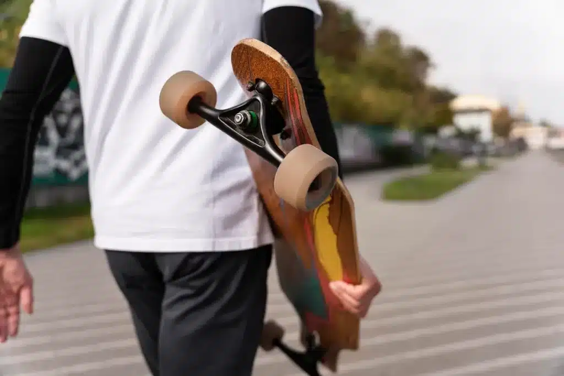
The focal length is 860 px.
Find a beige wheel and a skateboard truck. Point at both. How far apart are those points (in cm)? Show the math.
Beige wheel: pixel (304, 176), depth ≈ 94.1 cm
Skateboard truck: pixel (255, 135), depth ≈ 103.0 cm
Offset across the image ≈ 7.5 cm
Depth offset = 103.0 − 94.1 = 8.9 cm
Distance = √(offset across the image² + depth offset²) = √(7.5² + 8.9²) = 11.6 cm
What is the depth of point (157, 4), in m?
1.136
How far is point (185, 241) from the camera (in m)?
1.155
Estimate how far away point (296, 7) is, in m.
1.132
